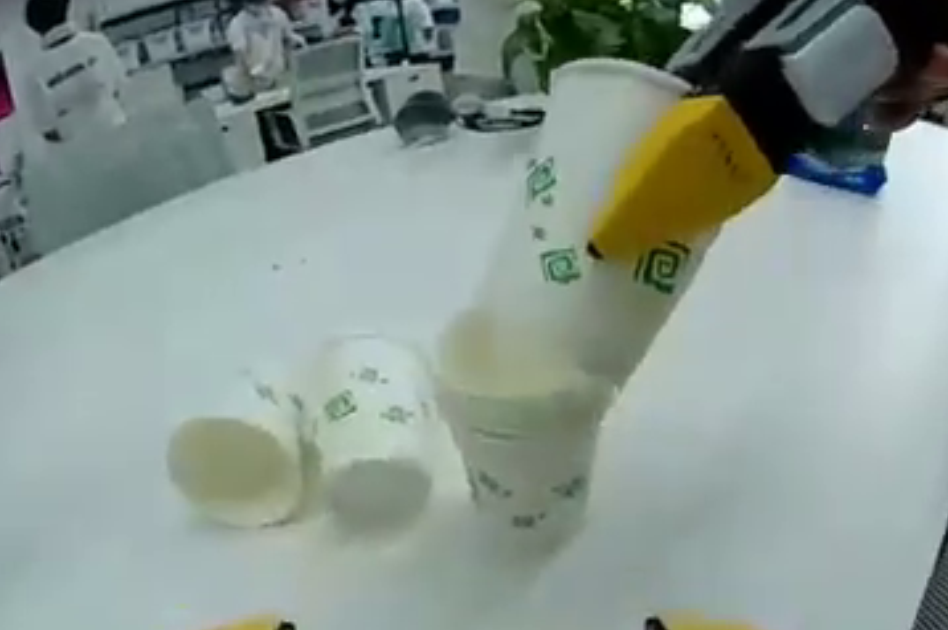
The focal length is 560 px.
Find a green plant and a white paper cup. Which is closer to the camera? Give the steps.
Green plant: pixel (589, 14), depth: about 67.6 cm
White paper cup: pixel (372, 398), depth: about 27.6 cm
Compare the depths: 27.6 < 67.6
Closer: white paper cup
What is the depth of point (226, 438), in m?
0.26
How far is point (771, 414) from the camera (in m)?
0.31
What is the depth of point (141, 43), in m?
3.44
